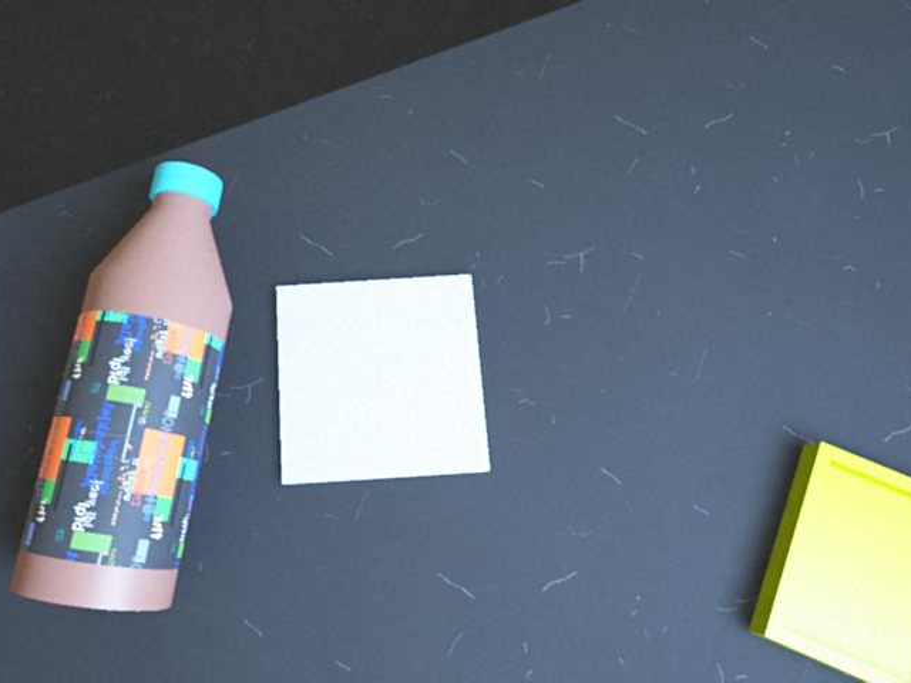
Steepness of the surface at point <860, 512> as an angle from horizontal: 0°
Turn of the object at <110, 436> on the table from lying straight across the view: 83°
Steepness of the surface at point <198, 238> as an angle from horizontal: 54°
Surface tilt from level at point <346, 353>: 0°
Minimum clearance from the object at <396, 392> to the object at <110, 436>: 2.4cm
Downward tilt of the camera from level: 75°
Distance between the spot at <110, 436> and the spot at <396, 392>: 12.6cm
